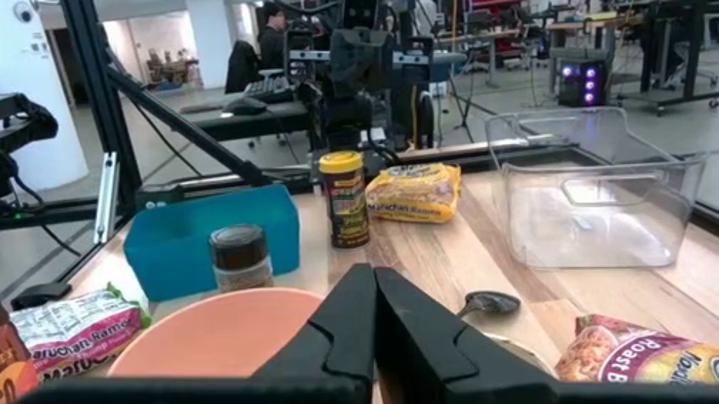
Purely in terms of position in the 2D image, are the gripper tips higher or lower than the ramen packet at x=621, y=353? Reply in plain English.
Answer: The gripper tips are higher in the 2D image.
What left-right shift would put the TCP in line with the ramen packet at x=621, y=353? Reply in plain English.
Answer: The side-to-side move that centers the gripper on the ramen packet at x=621, y=353 is 6.1 inches to the right.
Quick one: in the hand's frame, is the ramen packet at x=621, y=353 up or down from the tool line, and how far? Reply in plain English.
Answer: The up/down move of the end effector in its own frame that lines it up with the ramen packet at x=621, y=353 is 4.6 inches down.
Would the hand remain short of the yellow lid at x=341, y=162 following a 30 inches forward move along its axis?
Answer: no
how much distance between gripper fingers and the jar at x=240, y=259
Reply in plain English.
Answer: The jar at x=240, y=259 lies roughly 10.0 inches from the fingertips.
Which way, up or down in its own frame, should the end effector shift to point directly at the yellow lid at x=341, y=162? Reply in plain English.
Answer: For pointing at the yellow lid at x=341, y=162, the required vertical shift in the tool frame is down.
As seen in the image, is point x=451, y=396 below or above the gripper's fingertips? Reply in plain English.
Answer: Point x=451, y=396 appears below the gripper's fingertips in the image.
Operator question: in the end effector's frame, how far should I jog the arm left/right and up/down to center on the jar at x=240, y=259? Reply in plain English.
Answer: To center the jar at x=240, y=259 on the tool axis, the gripper moves 3.1 inches to the left and 4.1 inches down.
